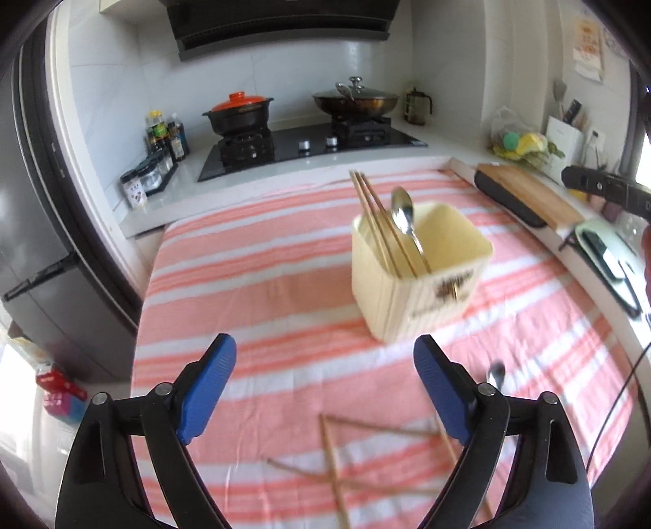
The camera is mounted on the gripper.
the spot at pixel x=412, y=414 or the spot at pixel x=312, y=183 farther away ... the spot at pixel x=312, y=183
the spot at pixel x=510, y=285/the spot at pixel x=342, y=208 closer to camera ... the spot at pixel x=510, y=285
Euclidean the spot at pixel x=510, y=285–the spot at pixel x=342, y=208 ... 40.1 cm
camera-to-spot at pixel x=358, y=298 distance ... 36.2 cm
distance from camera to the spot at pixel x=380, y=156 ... 67.3 cm
